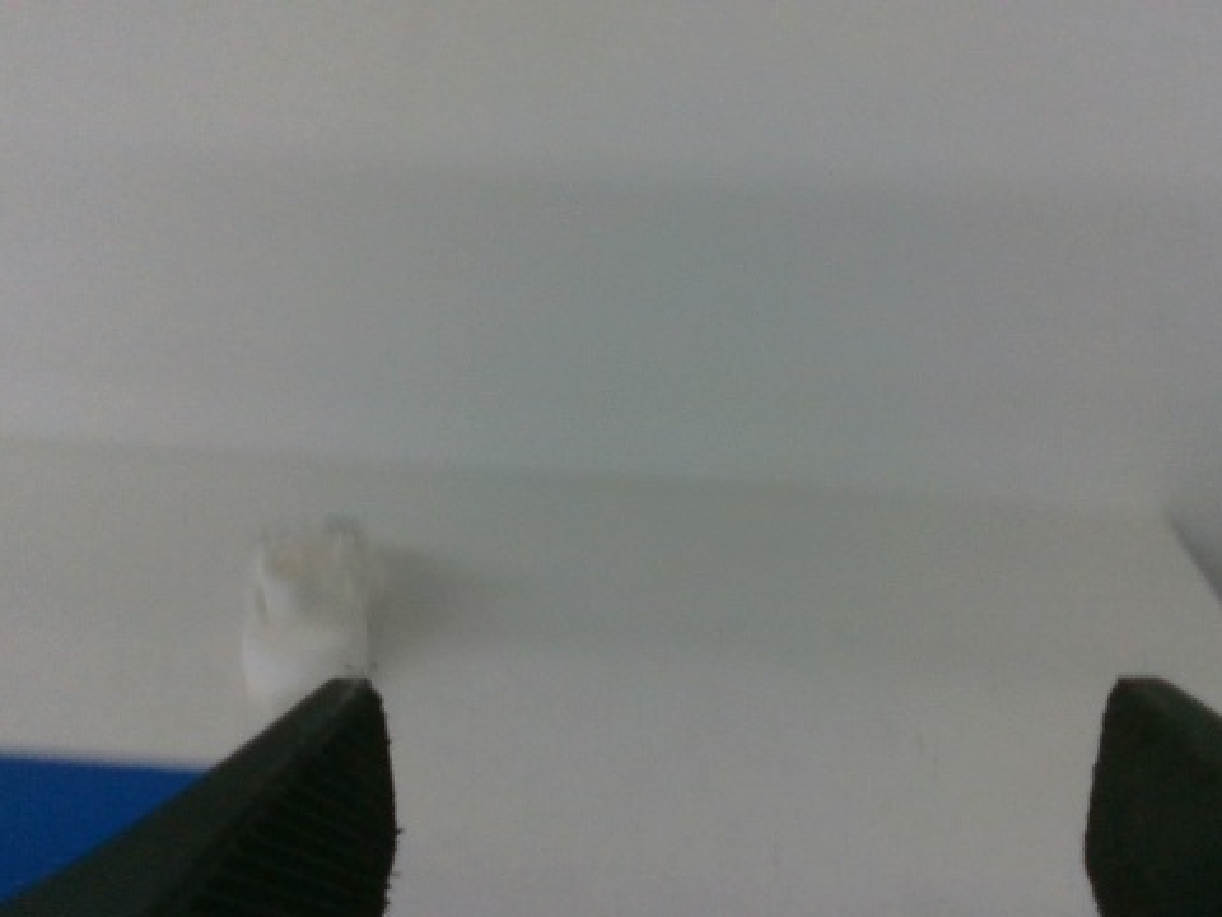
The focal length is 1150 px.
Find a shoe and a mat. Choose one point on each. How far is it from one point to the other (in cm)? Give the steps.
Shoe: pixel (306, 607), depth ≈ 46.8 cm
Mat: pixel (21, 816), depth ≈ 38.8 cm
Offset across the image ≈ 9.3 cm
Depth offset = 46.8 − 38.8 = 8.0 cm
Distance = √(offset across the image² + depth offset²) = √(9.3² + 8.0²) = 12.3 cm
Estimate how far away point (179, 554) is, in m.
0.569
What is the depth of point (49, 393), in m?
0.688
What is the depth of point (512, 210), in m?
0.619
